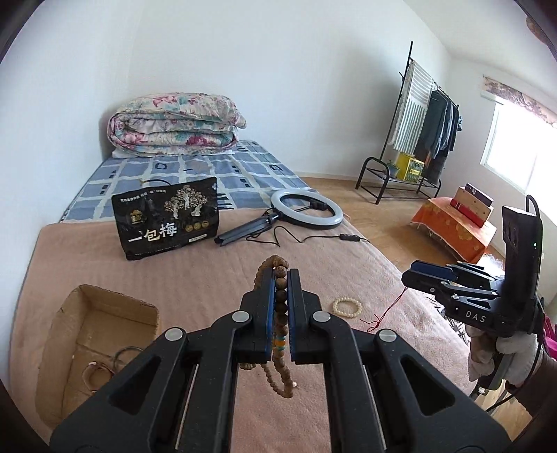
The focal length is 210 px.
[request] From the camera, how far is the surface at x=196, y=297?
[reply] About 0.36 m from the camera.
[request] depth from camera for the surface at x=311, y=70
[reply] The depth is 1.46 m.
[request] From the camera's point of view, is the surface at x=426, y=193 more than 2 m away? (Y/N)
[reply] Y
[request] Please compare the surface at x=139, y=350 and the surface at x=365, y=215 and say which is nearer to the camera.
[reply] The surface at x=139, y=350 is in front.
